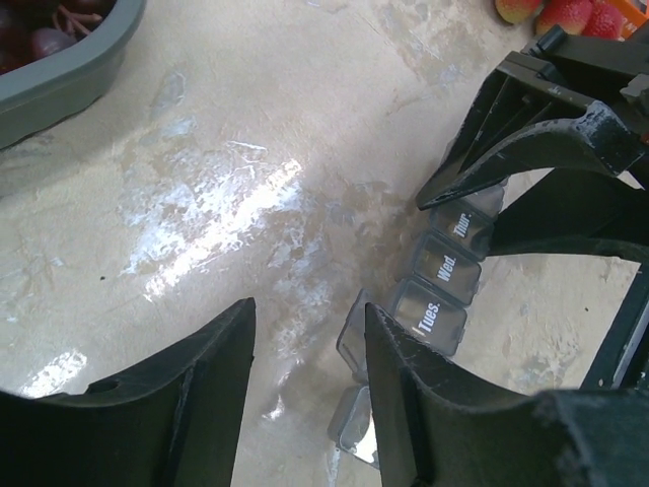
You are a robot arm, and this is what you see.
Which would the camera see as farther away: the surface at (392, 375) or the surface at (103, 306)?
the surface at (103, 306)
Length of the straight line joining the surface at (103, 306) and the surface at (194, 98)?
122 mm
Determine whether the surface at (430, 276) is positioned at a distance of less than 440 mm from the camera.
yes
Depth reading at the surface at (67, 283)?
185 mm
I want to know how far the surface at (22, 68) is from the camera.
139 mm
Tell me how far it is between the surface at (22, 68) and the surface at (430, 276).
188 mm
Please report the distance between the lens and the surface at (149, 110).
213 mm
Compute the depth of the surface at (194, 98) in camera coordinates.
223 mm
